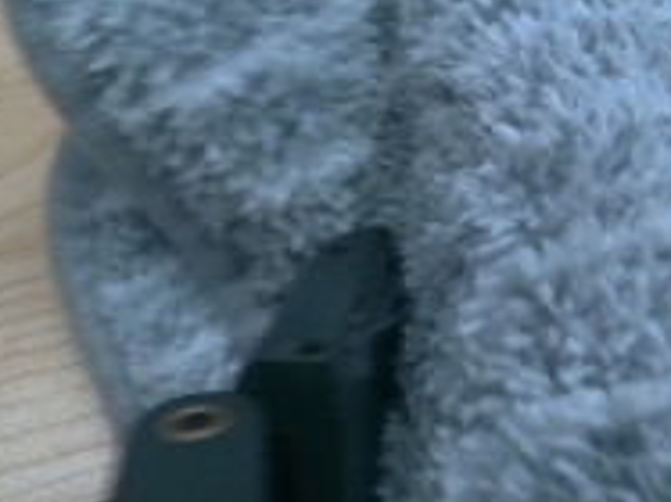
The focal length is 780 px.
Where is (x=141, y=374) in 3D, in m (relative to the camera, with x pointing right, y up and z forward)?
(-0.024, -0.016, 0.106)

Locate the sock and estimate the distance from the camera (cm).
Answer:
(590, 148), 7.5 cm

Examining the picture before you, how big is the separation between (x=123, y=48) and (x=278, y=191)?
0.080ft

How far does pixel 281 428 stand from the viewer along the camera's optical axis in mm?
78

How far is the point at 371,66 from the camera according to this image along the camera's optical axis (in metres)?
0.10

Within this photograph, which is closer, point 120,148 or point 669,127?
point 669,127

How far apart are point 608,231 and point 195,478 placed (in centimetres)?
4.3

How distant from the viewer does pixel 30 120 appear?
146 mm

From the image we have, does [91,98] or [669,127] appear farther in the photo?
[91,98]

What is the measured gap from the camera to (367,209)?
0.10m

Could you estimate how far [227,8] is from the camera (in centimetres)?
10.4

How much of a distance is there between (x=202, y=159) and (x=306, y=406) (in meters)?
0.04

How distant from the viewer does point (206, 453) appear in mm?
72

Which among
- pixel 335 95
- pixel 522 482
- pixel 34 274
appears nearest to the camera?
pixel 522 482

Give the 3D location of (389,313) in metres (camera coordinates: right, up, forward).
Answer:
(0.006, -0.007, 0.086)

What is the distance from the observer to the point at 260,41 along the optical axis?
0.341 feet

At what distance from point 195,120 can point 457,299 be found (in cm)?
4.3

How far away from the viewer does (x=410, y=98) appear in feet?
0.30
